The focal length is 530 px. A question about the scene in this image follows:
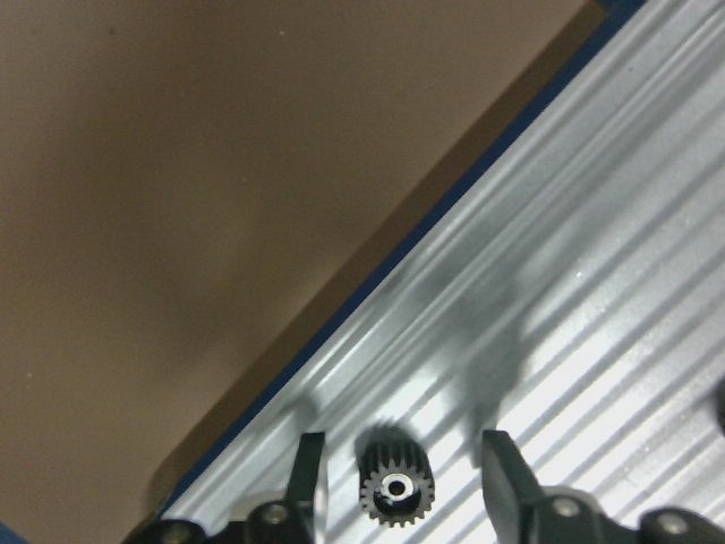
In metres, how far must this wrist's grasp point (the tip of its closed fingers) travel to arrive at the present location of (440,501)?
0.017

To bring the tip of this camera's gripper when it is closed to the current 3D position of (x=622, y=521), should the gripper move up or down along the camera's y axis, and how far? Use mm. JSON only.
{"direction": "down", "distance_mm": 19}

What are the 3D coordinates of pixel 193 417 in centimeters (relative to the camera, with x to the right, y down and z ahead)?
(-5.2, 4.4, 15.9)

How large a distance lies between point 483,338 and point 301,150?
73 millimetres

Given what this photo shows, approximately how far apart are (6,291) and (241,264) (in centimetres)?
7.0

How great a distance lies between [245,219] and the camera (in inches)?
5.77

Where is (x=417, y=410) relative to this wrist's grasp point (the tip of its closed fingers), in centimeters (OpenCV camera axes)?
(0.4, -1.7, -0.5)

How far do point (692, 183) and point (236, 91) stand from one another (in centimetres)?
12.4

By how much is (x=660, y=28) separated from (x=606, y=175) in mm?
37

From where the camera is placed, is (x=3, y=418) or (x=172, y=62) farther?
(x=3, y=418)

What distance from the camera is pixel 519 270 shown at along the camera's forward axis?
0.146 meters

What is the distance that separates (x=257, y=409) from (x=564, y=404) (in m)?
0.090

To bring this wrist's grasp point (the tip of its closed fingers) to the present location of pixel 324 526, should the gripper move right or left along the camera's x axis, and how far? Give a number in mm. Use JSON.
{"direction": "left", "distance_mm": 23}

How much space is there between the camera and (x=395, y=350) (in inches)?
5.96

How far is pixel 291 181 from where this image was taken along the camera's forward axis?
0.144 meters

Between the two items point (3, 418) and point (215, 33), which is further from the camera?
point (3, 418)

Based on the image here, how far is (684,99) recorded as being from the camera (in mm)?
135

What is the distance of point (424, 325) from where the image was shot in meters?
0.150

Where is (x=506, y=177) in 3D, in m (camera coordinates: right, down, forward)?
(0.038, -0.025, 0.140)

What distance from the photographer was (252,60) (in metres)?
0.138

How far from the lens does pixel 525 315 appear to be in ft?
0.487

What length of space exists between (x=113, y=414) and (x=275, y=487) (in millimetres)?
54

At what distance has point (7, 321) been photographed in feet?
0.507

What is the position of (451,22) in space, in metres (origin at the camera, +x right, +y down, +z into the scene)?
(0.022, -0.064, 0.135)
